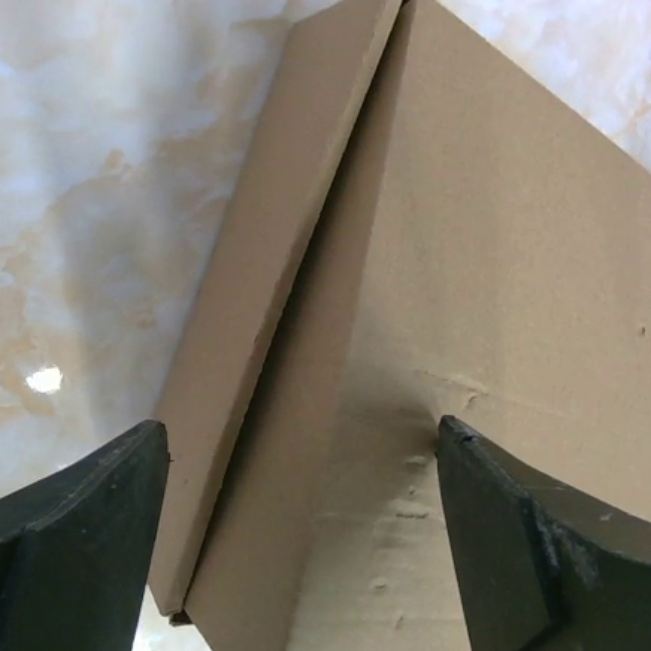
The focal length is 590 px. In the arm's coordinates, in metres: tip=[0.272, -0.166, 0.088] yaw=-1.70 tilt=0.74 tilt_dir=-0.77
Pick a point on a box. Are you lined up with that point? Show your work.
Box: pixel (502, 275)
Spot straight below the gripper: (299, 434)
Error right in the image ~ 0.062 m
Error up in the image ~ 0.036 m
Image right, in the arm's axes = (cos(yaw), sin(yaw)) = (cos(-1.70), sin(-1.70)) = (-0.129, -0.992)
Image up, in the arm's axes = (-sin(yaw), cos(yaw)) = (0.992, -0.129)
Move = error right * image right + error up * image up = 0.062 * (-0.129, -0.992) + 0.036 * (0.992, -0.129) = (0.028, -0.066) m
Goal = tip + move = (0.272, -0.166) + (0.028, -0.066) = (0.300, -0.232) m
Distance to move = sqrt(0.028**2 + (-0.066)**2) = 0.072 m
Lined up (within 0.02 m)? 0.072 >= 0.02, so no
